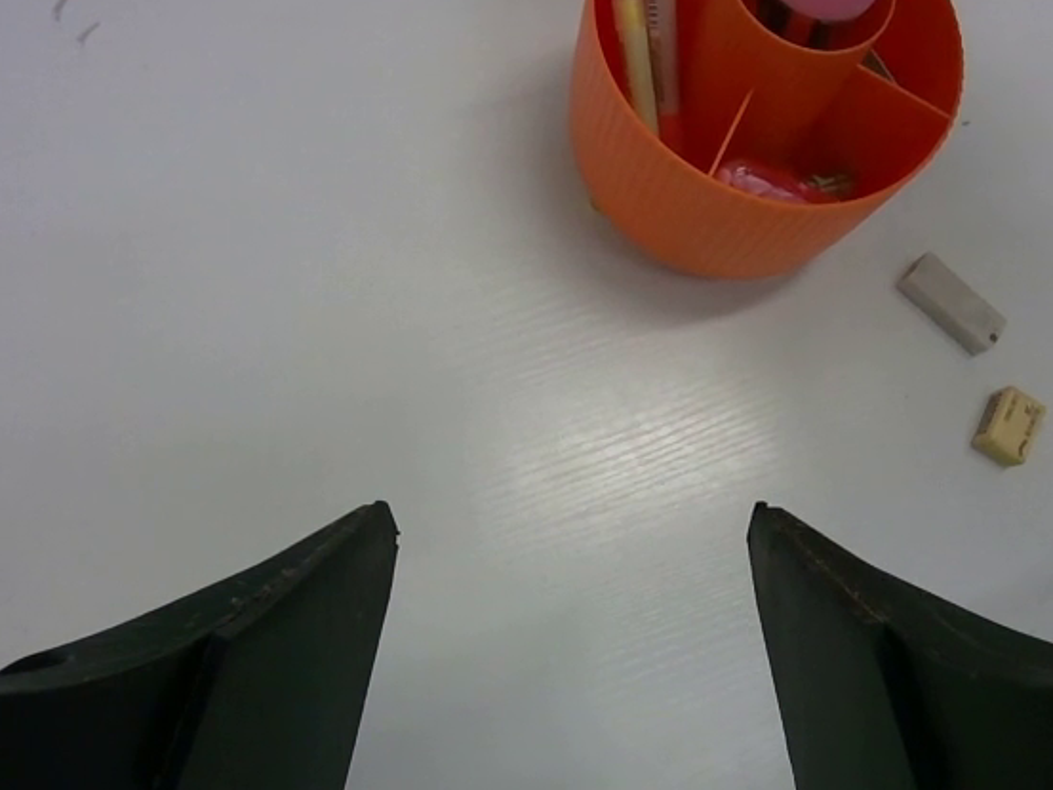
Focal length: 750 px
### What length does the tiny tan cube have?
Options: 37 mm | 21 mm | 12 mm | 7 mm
37 mm

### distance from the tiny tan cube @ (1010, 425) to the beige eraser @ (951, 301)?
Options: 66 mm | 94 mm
66 mm

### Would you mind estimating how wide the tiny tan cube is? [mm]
26 mm

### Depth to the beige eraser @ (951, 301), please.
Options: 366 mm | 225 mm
366 mm

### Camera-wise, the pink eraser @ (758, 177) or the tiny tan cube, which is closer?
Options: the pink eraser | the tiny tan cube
the pink eraser

